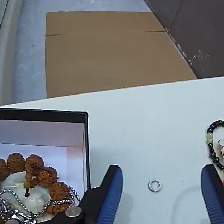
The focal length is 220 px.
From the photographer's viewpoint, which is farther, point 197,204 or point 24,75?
point 24,75

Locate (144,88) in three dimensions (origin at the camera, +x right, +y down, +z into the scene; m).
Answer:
(0.042, -0.030, 0.278)

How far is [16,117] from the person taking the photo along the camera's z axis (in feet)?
0.562

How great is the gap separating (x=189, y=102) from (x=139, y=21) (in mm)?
1079

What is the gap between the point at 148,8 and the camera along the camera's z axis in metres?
1.339

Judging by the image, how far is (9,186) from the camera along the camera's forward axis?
0.553 feet

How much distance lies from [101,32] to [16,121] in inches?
39.68

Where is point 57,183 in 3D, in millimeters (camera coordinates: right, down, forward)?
(-49, 61, 177)

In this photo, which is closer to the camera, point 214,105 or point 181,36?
point 214,105

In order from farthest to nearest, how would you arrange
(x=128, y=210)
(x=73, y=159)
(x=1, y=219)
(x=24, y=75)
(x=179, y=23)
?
(x=179, y=23), (x=24, y=75), (x=73, y=159), (x=128, y=210), (x=1, y=219)

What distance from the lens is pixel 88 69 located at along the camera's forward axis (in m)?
0.919

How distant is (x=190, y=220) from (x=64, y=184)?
0.125 meters

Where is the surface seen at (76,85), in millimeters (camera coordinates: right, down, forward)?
(-143, -104, 858)

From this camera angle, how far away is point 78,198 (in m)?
0.183

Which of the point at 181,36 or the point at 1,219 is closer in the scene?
the point at 1,219

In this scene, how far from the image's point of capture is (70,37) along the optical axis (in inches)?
40.62

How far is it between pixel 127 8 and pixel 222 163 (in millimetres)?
1298

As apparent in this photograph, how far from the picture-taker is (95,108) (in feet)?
0.820

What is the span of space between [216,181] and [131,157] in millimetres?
133

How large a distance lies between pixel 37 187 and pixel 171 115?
175mm

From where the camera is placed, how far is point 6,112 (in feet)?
0.552

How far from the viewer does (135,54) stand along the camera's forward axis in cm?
101.6

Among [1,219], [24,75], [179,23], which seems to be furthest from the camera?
[179,23]
